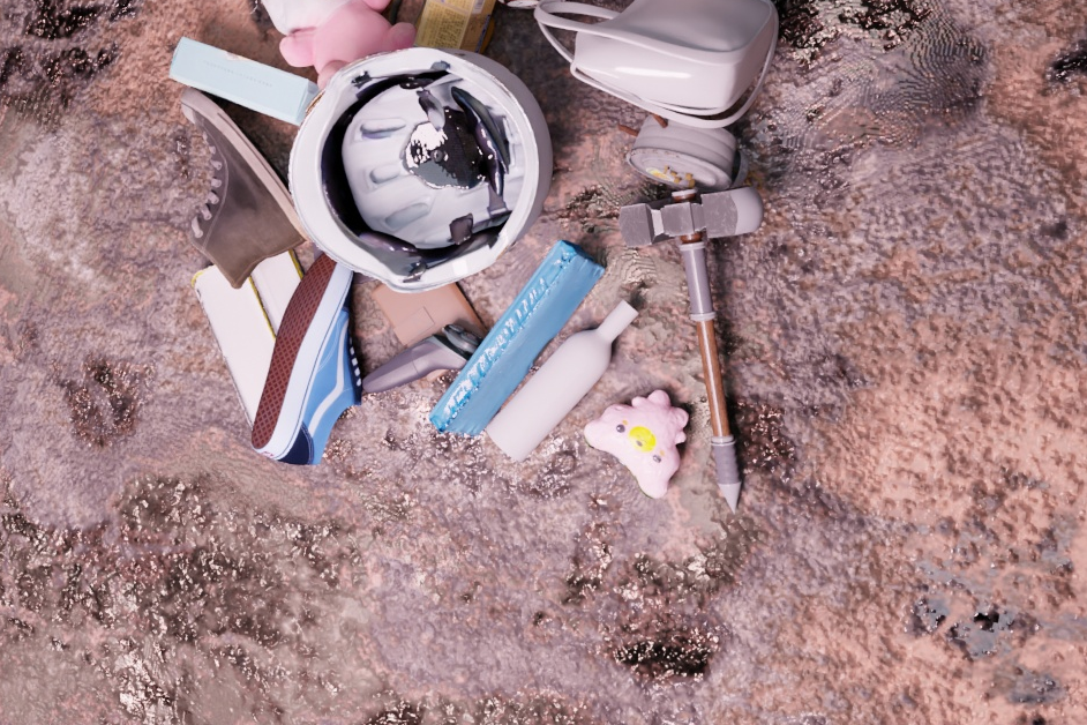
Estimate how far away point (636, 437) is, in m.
1.04
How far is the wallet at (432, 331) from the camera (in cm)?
115.6
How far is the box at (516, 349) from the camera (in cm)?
108.6
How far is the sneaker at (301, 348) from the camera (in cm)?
115.6
